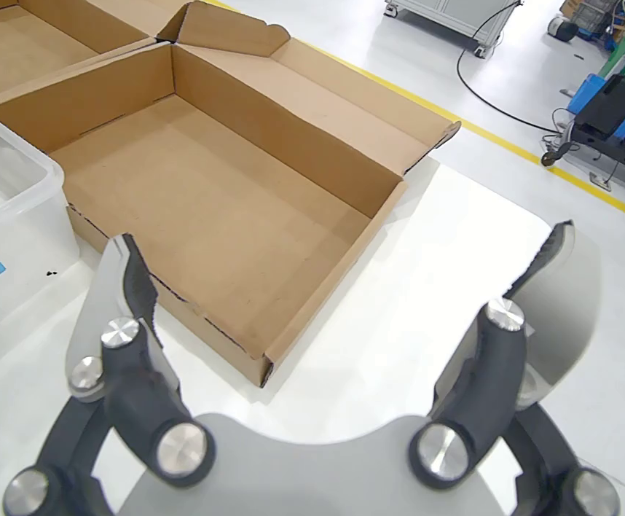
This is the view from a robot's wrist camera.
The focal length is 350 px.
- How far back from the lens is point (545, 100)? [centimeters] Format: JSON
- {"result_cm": 218.0}
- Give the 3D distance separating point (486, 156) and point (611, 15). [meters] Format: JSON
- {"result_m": 3.469}
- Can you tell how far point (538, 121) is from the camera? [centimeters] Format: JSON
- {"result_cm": 196.8}
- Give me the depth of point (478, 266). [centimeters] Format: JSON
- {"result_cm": 38.4}
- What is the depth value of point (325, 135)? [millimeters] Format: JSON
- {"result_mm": 359}
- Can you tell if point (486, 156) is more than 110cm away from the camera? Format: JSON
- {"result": true}
